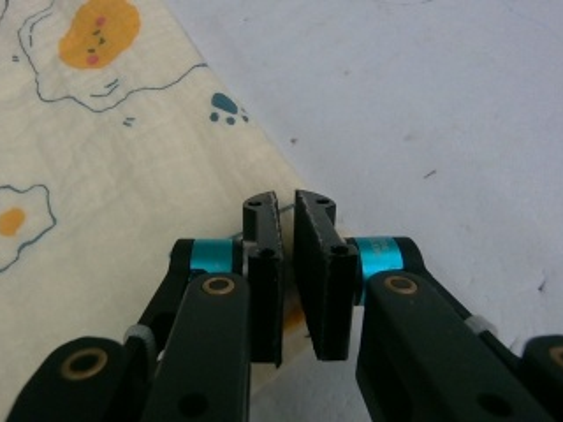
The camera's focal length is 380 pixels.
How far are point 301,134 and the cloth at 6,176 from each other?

10.3cm

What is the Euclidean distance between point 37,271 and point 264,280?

8.0cm

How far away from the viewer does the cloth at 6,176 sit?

12.3cm

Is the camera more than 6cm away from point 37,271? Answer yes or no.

yes

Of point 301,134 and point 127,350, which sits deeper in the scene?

point 301,134

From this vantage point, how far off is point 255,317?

7.6cm

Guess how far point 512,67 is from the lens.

13.8cm

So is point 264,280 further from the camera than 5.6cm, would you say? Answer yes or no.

yes

